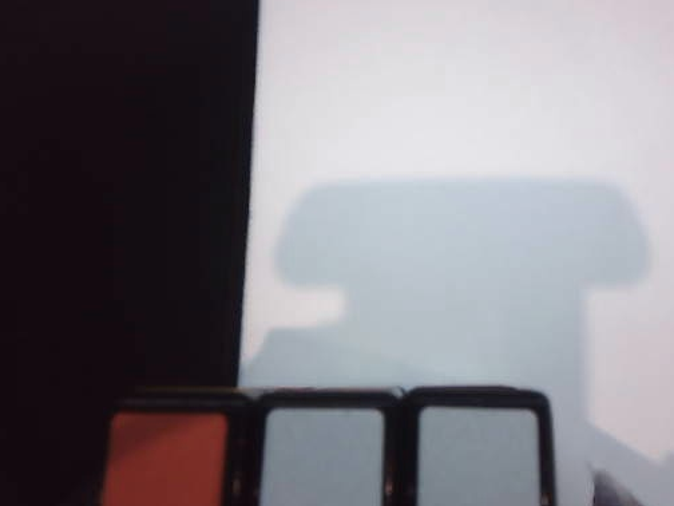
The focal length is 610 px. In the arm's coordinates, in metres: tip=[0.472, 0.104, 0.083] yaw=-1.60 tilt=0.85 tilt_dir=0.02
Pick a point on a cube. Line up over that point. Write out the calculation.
Cube: pixel (329, 469)
Where the gripper would land: (353, 470)
Offset right in the picture ≈ 0.000 m
Offset up in the picture ≈ 0.002 m
Picture right, in the arm's axes = (cos(yaw), sin(yaw)) = (cos(-1.60), sin(-1.60)) = (-0.029, -1.000)
Picture up, in the arm's axes = (-sin(yaw), cos(yaw)) = (1.000, -0.029)
Move = offset right × picture right + offset up × picture up = 0.000 × (-0.029, -1.000) + 0.002 × (1.000, -0.029) = (0.002, 0.000) m
Target = tip + move = (0.472, 0.104) + (0.002, 0.000) = (0.474, 0.104) m
Distance to move = √(0.002² + 0.000²) = 0.002 m
Already lined up (within 0.02 m)? 0.002 < 0.02, so yes
